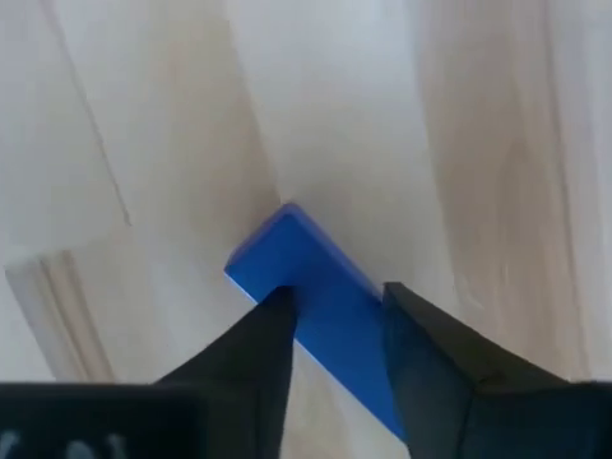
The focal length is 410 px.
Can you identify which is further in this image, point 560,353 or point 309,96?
point 560,353

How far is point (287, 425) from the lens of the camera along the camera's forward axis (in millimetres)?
127

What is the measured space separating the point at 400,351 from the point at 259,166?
0.186 feet

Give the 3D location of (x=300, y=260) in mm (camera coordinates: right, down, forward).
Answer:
(-1, 8, 99)

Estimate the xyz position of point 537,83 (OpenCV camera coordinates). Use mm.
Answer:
(58, -36, 104)

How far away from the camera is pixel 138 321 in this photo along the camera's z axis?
116mm

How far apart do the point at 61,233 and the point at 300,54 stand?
0.259 feet

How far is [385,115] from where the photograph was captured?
0.104 metres

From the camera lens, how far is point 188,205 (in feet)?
0.356

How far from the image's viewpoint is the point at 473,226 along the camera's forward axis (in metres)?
0.112

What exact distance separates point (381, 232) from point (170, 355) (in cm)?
7.1

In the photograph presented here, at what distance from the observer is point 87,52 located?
0.098 metres

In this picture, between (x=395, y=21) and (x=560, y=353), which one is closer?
(x=395, y=21)

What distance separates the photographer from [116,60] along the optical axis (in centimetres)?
9.9

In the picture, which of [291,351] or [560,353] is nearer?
[291,351]

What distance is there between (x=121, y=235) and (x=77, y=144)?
0.026 meters

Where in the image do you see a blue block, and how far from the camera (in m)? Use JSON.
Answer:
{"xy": [316, 296], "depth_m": 0.101}

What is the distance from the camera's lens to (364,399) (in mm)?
107
